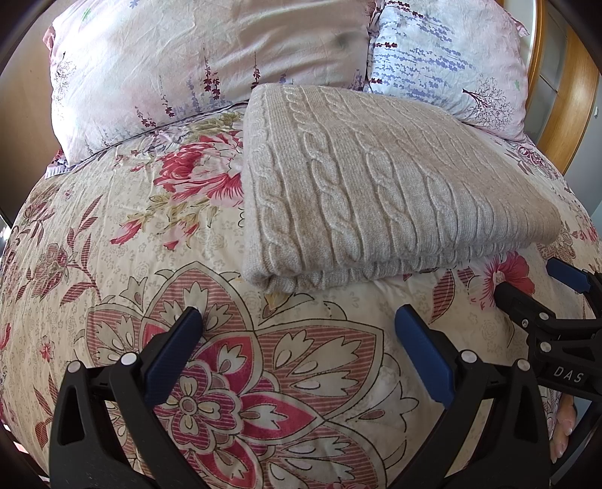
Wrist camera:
**i need the depth for the spot at pixel (207, 318)**
The depth of the spot at pixel (207, 318) is 11.1 cm.

**Estimate how far from the lens the spot at pixel (479, 209) is.**
The spot at pixel (479, 209) has a depth from the camera of 9.5 cm.

**What's the camera depth reading for the spot at pixel (303, 292)?**
The spot at pixel (303, 292) appears at a camera distance of 12.1 cm.

**Of the spot at pixel (444, 239) and the spot at pixel (153, 279), which is a longer way from the camera?**
Given the spot at pixel (444, 239) and the spot at pixel (153, 279), the farther one from the lens is the spot at pixel (153, 279).

**Depth to the spot at pixel (290, 282), please.**
The distance between the lens and the spot at pixel (290, 282) is 11.3 cm.

**How far is the spot at pixel (259, 320) from me, looking through this camera?**
The distance from the camera to the spot at pixel (259, 320) is 11.1 cm.

**Give an estimate of the distance between the spot at pixel (479, 209) and the spot at pixel (259, 320).**
The spot at pixel (259, 320) lies at a distance from the spot at pixel (479, 209) of about 13.0 cm.

